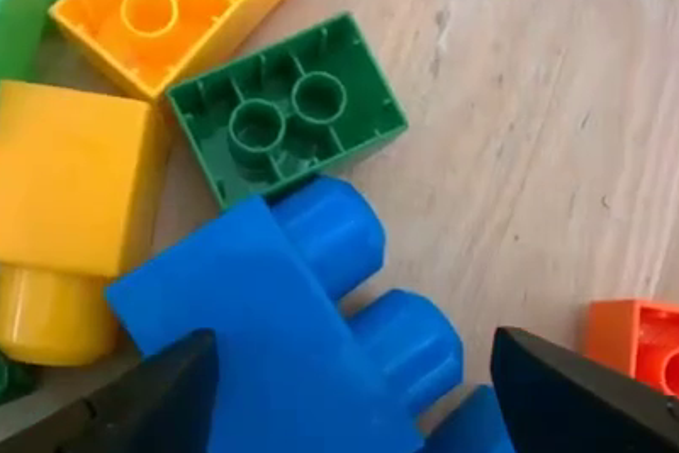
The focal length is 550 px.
The blue brick at pixel (262, 355) is located 19 mm from the end effector's fingertips.
